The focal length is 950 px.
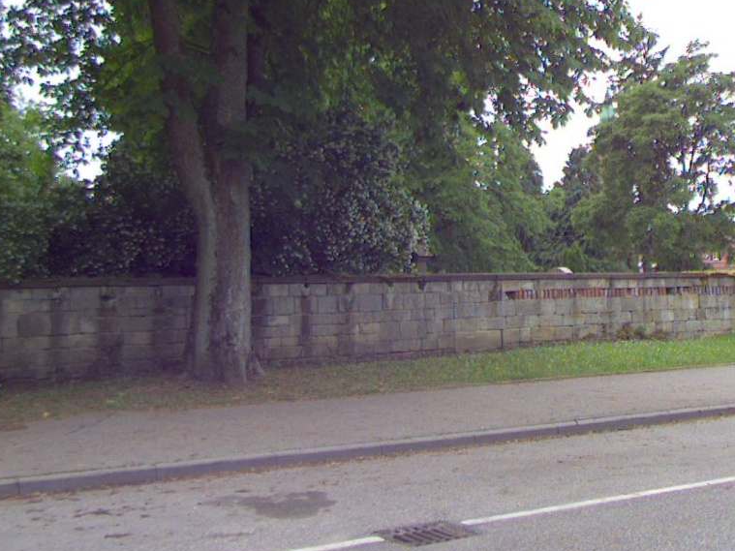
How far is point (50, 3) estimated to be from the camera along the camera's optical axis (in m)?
16.7

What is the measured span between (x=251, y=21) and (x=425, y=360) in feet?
17.1

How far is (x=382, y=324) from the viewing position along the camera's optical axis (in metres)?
15.7

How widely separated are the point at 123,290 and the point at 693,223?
146ft

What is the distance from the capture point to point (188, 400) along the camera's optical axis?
10.9 m

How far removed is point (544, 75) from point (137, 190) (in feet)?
21.5

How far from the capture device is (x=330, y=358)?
47.1 feet

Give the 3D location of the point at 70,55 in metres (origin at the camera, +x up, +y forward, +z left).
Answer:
(3.68, 17.15, 5.10)

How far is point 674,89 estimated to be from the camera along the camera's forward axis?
168 ft

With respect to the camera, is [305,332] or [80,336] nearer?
[80,336]

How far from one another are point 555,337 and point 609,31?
5460 mm

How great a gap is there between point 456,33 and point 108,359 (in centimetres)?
696

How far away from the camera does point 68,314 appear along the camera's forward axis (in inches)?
542

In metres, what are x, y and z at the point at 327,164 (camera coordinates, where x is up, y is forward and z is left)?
(1.73, 15.48, 0.60)

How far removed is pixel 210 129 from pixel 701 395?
698cm

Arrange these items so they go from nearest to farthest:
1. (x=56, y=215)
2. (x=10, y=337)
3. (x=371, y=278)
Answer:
(x=10, y=337), (x=56, y=215), (x=371, y=278)

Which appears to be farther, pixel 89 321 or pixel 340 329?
pixel 340 329

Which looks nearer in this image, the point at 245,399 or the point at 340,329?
the point at 245,399

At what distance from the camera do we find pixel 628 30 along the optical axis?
1321 cm

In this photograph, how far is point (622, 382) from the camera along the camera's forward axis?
38.9ft

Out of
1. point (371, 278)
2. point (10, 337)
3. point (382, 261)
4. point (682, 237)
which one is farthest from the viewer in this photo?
point (682, 237)

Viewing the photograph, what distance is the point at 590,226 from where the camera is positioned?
5789 centimetres

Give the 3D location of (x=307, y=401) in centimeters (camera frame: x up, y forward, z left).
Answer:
(-133, 1072, 63)
